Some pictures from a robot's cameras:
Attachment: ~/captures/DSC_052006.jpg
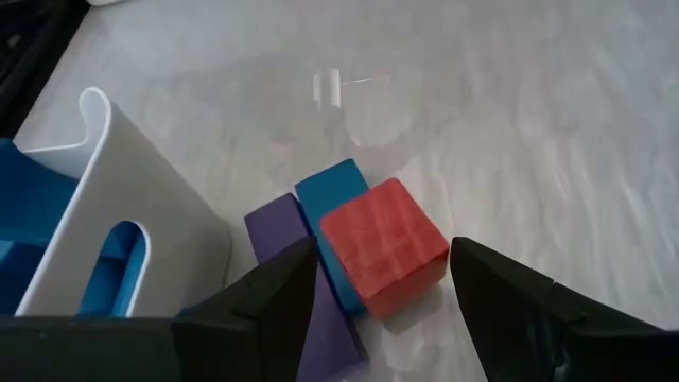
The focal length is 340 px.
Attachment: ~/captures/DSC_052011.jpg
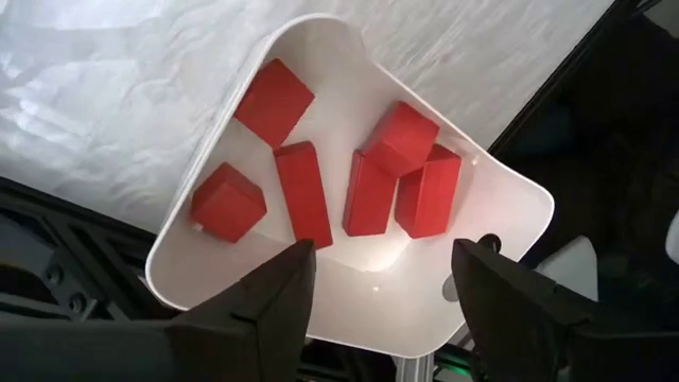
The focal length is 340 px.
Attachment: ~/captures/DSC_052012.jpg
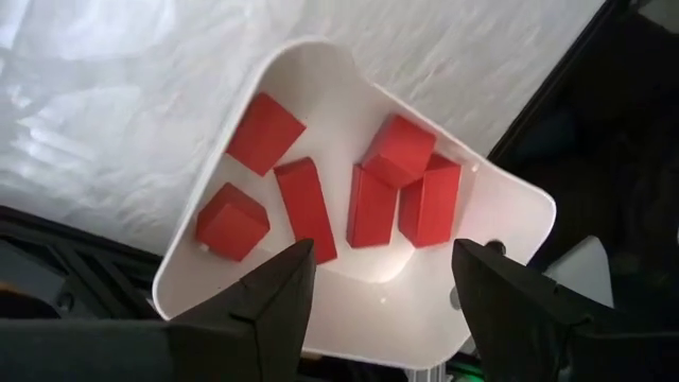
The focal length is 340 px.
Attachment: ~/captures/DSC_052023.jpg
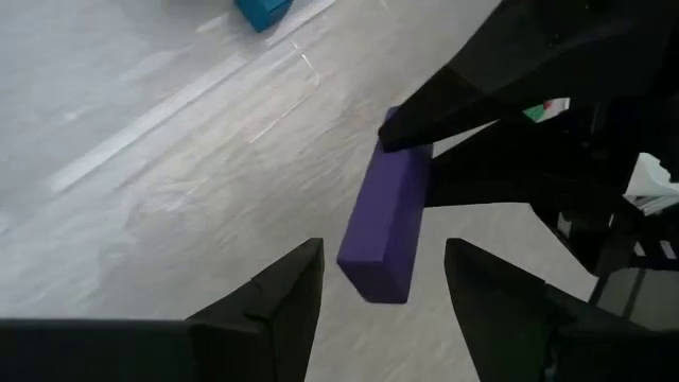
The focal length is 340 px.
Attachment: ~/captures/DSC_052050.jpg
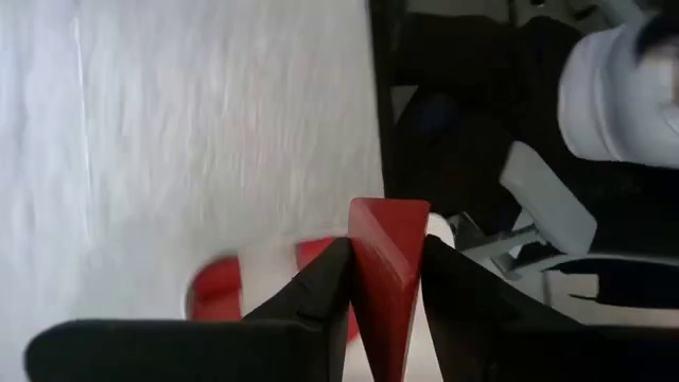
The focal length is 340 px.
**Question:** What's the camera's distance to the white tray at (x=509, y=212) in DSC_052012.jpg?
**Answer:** 21.6 cm

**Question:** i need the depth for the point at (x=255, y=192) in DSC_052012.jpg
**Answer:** 21.3 cm

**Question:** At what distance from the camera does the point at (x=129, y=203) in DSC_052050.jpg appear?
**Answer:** 23.2 cm

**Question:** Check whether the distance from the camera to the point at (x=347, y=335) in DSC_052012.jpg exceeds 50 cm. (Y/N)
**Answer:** N

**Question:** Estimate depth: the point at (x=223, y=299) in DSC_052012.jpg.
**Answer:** 6.6 cm

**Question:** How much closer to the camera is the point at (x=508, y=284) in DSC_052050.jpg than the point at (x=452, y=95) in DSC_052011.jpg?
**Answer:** 16.8 cm

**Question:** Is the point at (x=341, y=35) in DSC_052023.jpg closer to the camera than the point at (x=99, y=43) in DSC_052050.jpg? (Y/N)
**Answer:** N

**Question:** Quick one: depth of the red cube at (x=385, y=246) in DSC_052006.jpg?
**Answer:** 10.4 cm

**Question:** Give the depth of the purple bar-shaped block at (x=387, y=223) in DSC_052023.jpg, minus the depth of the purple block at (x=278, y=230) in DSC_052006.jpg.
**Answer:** -4.8 cm

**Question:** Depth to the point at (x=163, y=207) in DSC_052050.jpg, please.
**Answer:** 24.2 cm

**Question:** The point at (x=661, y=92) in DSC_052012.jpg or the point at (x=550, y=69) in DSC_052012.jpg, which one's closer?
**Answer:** the point at (x=550, y=69) in DSC_052012.jpg

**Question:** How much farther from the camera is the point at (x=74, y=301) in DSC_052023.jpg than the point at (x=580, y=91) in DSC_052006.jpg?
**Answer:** 4.4 cm

